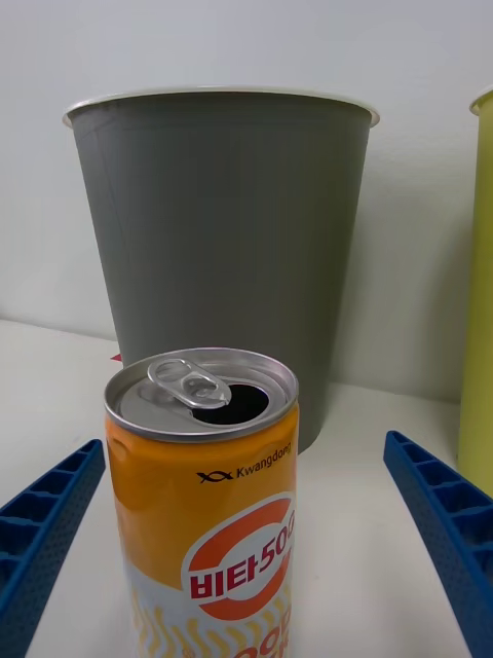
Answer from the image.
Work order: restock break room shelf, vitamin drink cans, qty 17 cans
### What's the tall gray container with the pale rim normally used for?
Likely holding trash

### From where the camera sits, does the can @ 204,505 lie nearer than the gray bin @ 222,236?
yes

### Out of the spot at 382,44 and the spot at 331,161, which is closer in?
spot at 331,161

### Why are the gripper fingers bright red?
They aren't, they're blue.

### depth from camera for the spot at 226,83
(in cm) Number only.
37

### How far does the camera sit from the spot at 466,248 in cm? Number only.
34

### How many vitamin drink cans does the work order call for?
The work order calls for 17 cans.

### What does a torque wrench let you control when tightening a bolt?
The tightening torque

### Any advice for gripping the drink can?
Squeeze it lightly and keep it upright, since it's been opened and may spill or crush.

